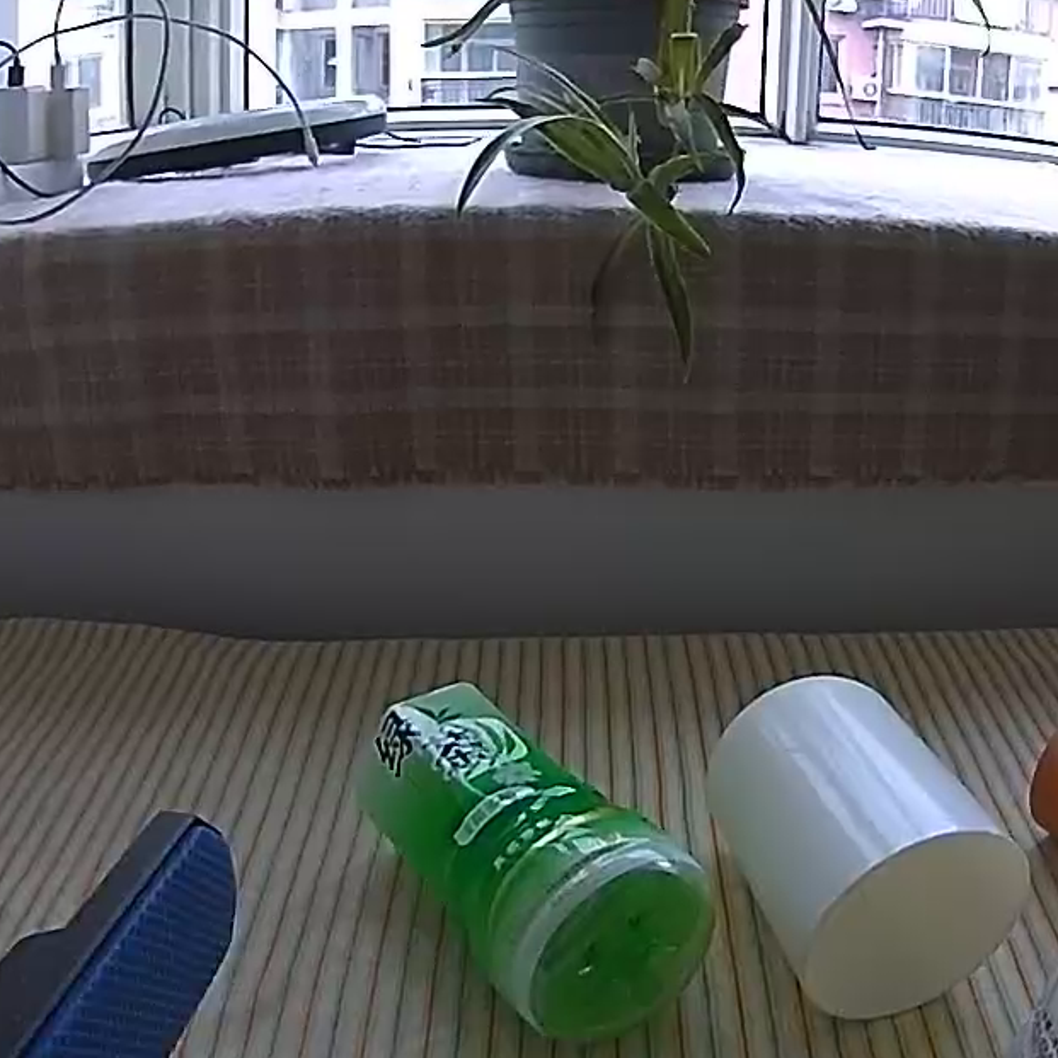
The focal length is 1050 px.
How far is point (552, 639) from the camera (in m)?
0.492
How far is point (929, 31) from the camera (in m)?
1.166
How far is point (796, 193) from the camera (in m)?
0.543
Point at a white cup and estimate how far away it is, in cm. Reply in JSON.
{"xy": [885, 883], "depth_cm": 26.5}
